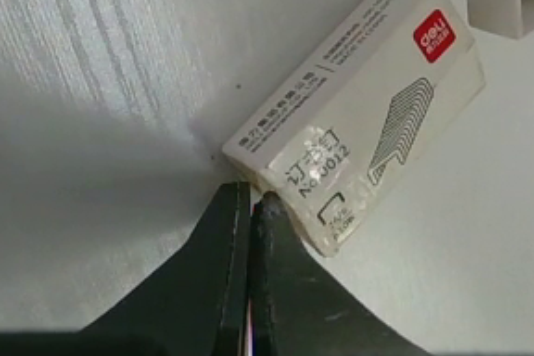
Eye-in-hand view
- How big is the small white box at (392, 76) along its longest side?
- It's 5.2 cm long.
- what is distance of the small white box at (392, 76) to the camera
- The small white box at (392, 76) sits about 14.3 cm away.
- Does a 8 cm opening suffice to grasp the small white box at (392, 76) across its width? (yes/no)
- yes
